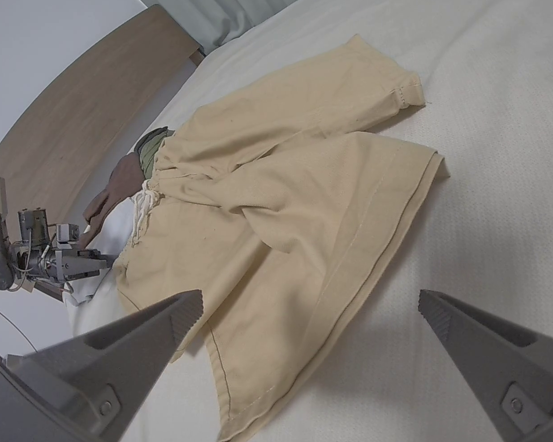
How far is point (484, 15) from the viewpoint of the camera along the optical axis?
136mm

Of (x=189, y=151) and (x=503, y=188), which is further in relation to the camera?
(x=189, y=151)

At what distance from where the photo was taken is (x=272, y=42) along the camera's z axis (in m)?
0.54

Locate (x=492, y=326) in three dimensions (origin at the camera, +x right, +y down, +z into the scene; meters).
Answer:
(0.060, 0.034, 0.048)

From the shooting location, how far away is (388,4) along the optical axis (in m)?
0.28

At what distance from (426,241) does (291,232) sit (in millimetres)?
90

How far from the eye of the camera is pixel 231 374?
15.9 cm

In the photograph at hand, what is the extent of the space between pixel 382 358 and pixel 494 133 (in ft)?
0.50

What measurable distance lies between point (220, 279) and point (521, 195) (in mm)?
213

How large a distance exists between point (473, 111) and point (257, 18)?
128.8cm

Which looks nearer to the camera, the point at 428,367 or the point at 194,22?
the point at 428,367

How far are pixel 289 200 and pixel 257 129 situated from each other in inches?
4.30

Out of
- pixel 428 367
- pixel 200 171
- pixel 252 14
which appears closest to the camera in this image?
pixel 428 367

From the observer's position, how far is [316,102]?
22.5cm

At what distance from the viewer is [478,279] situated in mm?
90

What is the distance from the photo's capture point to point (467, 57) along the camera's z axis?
133 mm

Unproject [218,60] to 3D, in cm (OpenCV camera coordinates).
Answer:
(-27.2, -67.4, 84.9)

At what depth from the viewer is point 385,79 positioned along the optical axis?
164 mm

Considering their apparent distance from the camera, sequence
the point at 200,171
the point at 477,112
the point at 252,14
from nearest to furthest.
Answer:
1. the point at 477,112
2. the point at 200,171
3. the point at 252,14

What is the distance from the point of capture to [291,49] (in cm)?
40.8

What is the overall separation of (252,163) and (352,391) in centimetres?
17.5

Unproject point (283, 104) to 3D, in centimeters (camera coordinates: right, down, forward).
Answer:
(0.6, -13.7, 25.3)

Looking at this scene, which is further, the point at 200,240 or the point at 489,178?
the point at 200,240
